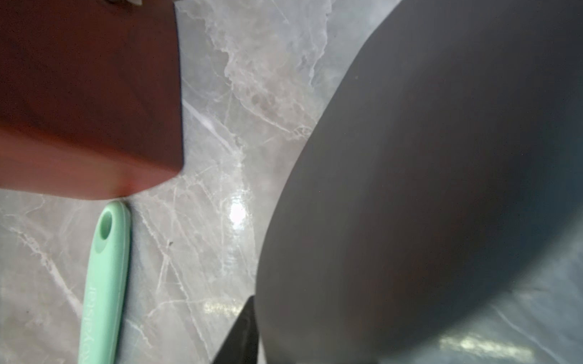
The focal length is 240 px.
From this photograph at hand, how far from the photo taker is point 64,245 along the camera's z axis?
14.4 centimetres

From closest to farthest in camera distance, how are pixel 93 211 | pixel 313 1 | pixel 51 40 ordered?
pixel 51 40, pixel 313 1, pixel 93 211

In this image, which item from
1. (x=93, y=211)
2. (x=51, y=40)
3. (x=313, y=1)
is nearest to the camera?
(x=51, y=40)

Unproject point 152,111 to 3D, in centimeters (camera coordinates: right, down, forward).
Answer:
(-6.4, -3.0, 11.0)

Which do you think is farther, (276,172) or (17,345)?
(17,345)

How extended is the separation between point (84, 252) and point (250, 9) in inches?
6.09

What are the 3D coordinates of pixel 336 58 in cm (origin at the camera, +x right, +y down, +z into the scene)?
(2.0, -5.2, 10.6)

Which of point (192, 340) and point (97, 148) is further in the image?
point (192, 340)

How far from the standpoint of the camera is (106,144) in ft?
0.299

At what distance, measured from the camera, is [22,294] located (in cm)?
15.2

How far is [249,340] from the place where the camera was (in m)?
0.079

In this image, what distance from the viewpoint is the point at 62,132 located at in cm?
7.9

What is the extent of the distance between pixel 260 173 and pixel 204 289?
5.8cm

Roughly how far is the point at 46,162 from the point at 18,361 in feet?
0.467

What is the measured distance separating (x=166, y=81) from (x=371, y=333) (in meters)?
0.137

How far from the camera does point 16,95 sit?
0.069 metres

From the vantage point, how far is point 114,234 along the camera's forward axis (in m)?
0.122

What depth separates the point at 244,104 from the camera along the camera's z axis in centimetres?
11.7

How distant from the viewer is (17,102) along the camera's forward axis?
69 millimetres

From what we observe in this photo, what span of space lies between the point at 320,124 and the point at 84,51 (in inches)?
3.63

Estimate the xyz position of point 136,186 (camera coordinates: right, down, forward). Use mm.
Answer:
(-79, 2, 124)

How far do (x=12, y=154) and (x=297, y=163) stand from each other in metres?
0.097

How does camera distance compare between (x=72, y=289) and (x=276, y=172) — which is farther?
(x=72, y=289)
